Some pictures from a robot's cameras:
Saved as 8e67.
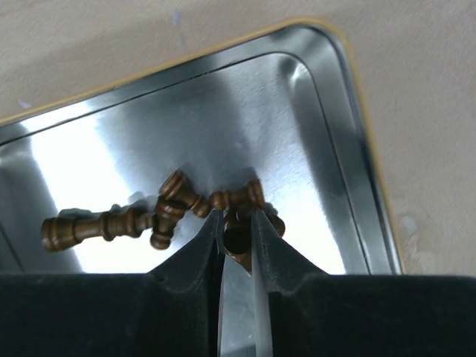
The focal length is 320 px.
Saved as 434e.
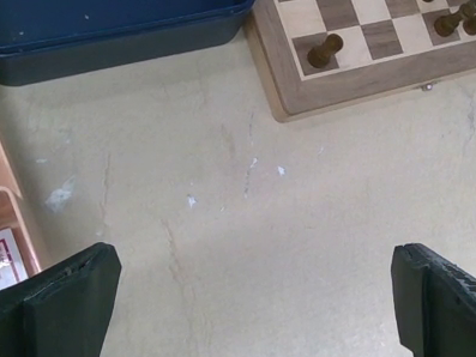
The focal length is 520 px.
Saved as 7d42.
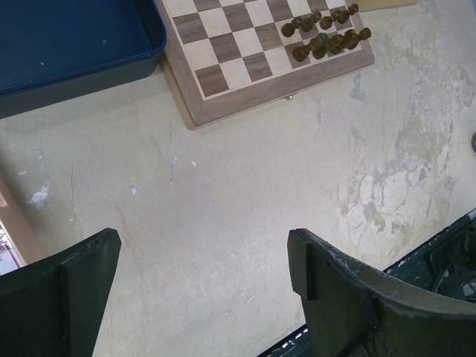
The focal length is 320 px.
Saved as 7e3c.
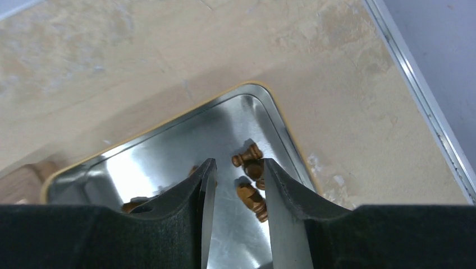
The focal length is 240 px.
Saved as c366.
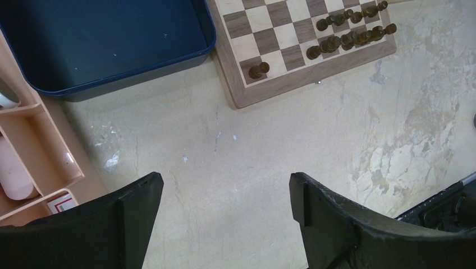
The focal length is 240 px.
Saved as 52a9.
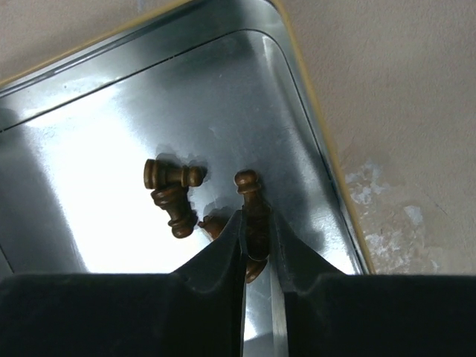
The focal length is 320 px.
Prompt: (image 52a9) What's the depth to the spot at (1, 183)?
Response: roughly 18 centimeters

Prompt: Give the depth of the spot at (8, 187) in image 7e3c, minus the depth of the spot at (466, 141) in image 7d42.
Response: -37 centimeters

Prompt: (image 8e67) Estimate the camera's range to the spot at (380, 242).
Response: roughly 19 centimeters

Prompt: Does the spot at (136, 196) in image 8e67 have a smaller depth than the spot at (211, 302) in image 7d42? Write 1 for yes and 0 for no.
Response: 1

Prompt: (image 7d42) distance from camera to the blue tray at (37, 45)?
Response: roughly 30 centimeters

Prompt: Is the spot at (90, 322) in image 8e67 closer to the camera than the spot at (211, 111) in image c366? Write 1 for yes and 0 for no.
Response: 1

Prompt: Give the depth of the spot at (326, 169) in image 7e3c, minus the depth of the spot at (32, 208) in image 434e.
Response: -10 centimeters

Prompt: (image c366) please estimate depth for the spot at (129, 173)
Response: roughly 29 centimeters

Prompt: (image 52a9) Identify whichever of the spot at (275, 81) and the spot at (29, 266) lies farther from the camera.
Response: the spot at (29, 266)

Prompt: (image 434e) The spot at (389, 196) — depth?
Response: roughly 41 centimeters

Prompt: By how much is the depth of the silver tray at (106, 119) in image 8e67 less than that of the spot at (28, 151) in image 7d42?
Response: 12 centimeters

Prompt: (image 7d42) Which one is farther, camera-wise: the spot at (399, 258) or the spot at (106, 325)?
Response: the spot at (399, 258)

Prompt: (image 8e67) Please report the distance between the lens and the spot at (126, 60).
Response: roughly 17 centimeters

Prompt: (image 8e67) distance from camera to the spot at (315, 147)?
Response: roughly 18 centimeters

